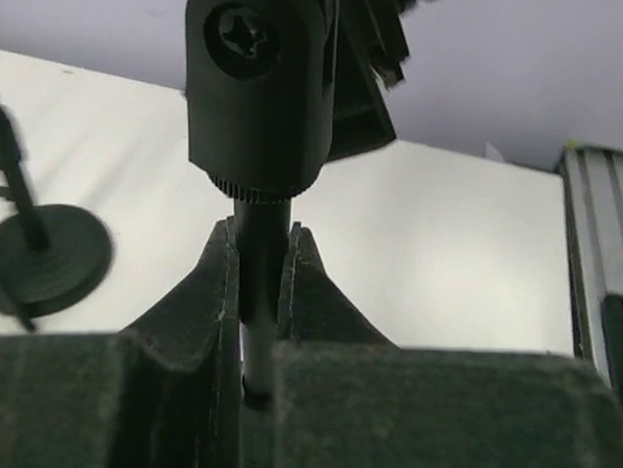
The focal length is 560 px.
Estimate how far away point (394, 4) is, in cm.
22.3
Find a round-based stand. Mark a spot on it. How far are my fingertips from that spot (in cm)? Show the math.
Where the fingertips would meet: pixel (269, 241), depth: about 14.9 cm
Round-based stand: pixel (50, 278), depth: about 42.7 cm
Forward = object depth - fingertip depth = 42.7 - 14.9 = 27.8 cm
Right of the fingertips: about -18.0 cm
Down from the fingertips: about 6.4 cm
Distance = sqrt(forward^2 + right^2 + down^2) = sqrt(27.8^2 + (-18.0)^2 + 6.4^2) = 33.7 cm
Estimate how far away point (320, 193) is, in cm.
53.8
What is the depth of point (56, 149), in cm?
56.8
